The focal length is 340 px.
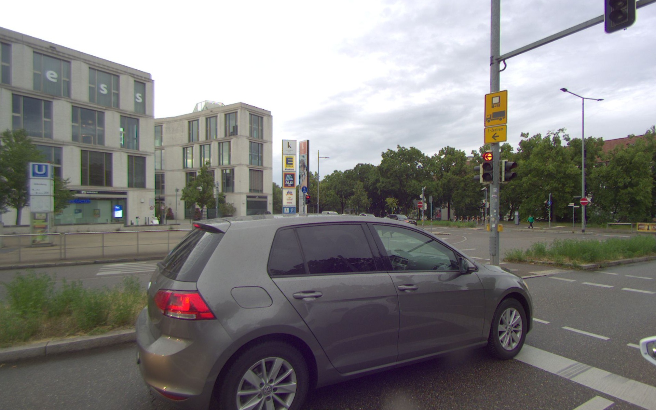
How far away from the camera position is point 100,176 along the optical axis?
38.0 meters

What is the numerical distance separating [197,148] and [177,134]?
5361 mm

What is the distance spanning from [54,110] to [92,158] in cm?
503

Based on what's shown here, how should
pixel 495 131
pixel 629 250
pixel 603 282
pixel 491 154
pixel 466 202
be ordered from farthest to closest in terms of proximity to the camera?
1. pixel 466 202
2. pixel 491 154
3. pixel 629 250
4. pixel 495 131
5. pixel 603 282

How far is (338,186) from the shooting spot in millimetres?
71218

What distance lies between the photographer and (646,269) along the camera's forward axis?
9.22m

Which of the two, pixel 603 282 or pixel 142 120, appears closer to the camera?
pixel 603 282

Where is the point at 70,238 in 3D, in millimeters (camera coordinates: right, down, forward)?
(-13992, 1617, 18100)

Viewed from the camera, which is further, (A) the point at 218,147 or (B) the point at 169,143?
(B) the point at 169,143

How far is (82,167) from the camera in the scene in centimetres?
3313

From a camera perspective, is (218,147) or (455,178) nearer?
(218,147)

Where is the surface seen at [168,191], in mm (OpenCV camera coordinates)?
(-26980, -2627, 56031)

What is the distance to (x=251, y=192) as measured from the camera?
4980 cm

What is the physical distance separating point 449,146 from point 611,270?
67.5 meters

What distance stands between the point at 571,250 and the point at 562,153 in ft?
148

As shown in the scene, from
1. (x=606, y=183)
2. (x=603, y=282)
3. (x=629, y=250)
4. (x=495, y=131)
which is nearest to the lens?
(x=603, y=282)

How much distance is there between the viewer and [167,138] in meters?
56.0

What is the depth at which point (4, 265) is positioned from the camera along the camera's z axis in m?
10.2

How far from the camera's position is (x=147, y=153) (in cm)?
3773

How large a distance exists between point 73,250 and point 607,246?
20.5m

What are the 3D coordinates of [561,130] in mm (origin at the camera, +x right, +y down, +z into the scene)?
(33340, -10671, 48593)

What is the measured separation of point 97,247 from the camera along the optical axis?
48.1 ft

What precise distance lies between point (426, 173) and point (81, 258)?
192 feet
